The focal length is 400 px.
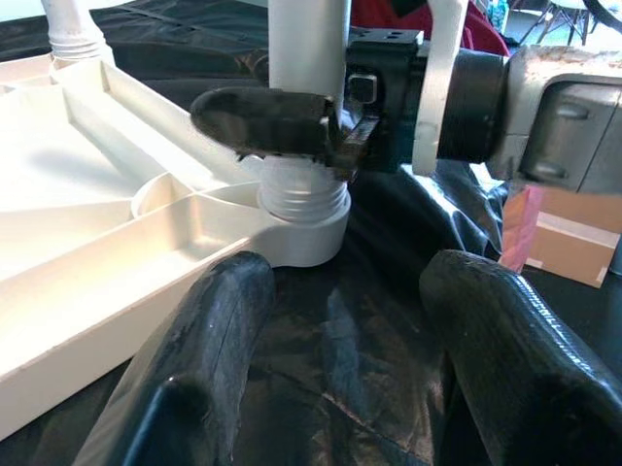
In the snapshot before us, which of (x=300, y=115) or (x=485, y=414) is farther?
(x=300, y=115)

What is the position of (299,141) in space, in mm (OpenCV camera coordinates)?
(-6, -36, 151)

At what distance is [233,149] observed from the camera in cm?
16.7

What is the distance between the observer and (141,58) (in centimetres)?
41.5

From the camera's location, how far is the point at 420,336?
17.9cm

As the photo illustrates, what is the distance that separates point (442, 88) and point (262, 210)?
9.9cm

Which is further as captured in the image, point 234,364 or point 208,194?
point 208,194

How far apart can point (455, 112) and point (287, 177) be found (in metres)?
0.077

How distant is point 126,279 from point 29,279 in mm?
36

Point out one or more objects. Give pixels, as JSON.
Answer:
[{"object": "cardboard box", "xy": [564, 244]}]

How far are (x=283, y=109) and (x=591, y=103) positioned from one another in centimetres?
10.8

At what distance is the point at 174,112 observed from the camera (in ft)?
0.913

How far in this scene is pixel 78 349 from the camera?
0.440ft

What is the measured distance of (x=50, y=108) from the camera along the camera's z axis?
30.0 cm

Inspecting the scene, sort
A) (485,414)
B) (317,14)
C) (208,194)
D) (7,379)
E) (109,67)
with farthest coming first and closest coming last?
1. (109,67)
2. (208,194)
3. (317,14)
4. (7,379)
5. (485,414)

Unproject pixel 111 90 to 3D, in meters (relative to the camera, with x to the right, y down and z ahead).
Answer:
(-0.168, -0.118, 0.320)

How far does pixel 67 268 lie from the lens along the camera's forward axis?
0.515 feet

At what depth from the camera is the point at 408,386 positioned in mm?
162
